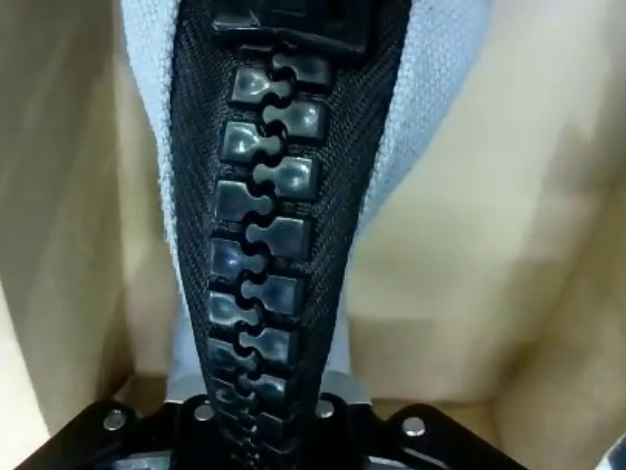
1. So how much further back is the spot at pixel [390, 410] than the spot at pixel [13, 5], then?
About 6.6 inches
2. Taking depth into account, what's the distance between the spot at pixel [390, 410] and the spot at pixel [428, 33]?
About 8.4 inches
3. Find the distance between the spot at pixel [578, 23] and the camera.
About 6.2 inches
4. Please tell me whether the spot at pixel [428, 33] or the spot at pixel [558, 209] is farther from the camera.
The spot at pixel [558, 209]
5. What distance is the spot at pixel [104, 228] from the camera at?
About 7.1 inches
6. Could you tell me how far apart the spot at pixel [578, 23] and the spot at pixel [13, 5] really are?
About 6.2 inches
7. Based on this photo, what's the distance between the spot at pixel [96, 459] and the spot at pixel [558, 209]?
About 7.0 inches
